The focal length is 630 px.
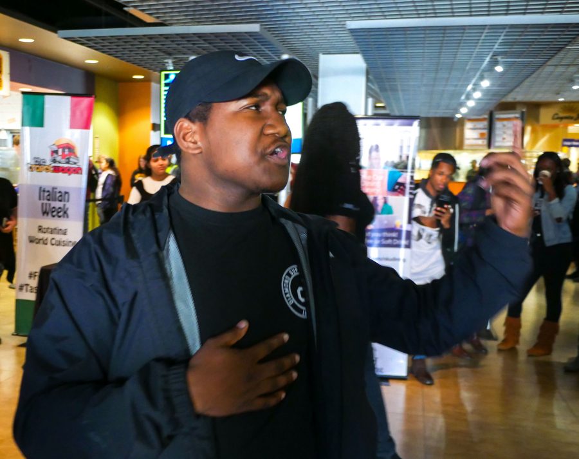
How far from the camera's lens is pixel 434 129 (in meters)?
22.0

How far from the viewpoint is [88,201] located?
19.0 feet

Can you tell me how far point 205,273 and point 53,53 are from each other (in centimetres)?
1242

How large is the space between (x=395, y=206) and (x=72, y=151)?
2.89 metres

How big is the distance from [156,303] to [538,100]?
1679cm

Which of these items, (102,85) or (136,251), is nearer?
(136,251)

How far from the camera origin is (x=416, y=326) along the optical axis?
144 centimetres

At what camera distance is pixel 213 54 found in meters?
1.29

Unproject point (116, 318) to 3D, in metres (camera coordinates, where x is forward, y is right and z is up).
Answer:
(1.14, -0.31, -0.16)

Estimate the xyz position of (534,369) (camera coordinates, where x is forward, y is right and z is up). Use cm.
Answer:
(531, 206, -117)

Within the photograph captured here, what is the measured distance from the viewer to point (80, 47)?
1132cm

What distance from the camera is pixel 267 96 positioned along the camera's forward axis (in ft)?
4.33

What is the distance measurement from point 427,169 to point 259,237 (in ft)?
59.1

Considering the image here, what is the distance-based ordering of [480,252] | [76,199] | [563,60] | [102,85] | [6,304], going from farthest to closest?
1. [102,85]
2. [563,60]
3. [6,304]
4. [76,199]
5. [480,252]

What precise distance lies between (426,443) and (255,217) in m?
2.95

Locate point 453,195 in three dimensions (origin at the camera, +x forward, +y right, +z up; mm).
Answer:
(5520, 1430, 298)

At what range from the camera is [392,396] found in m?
4.64

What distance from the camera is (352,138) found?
2.66m

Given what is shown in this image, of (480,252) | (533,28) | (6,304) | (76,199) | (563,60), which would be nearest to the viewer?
(480,252)

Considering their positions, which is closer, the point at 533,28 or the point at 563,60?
the point at 533,28

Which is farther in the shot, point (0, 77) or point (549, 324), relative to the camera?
point (0, 77)

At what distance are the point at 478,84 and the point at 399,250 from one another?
5045 mm

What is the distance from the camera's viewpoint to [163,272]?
116 centimetres
